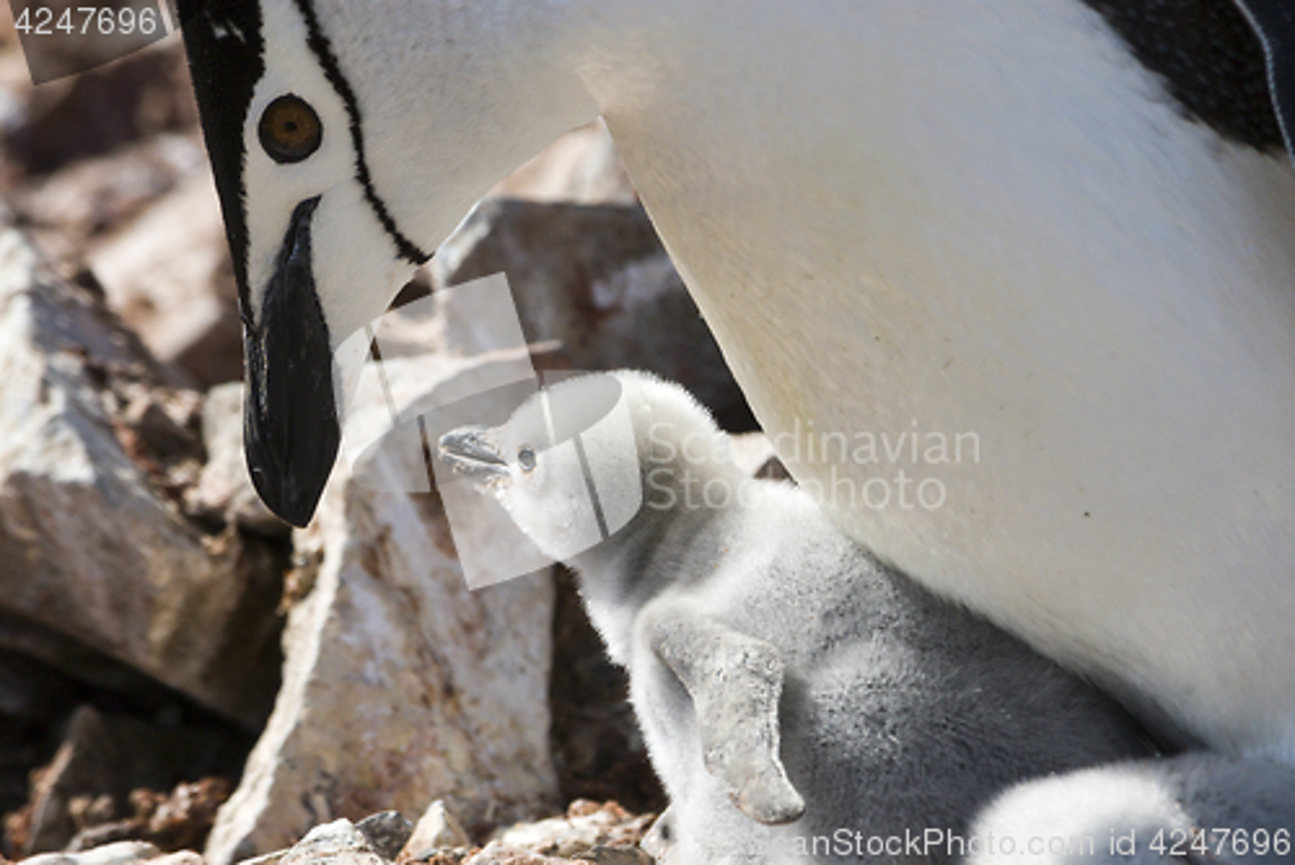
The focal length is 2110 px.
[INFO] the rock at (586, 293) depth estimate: 49.4 cm
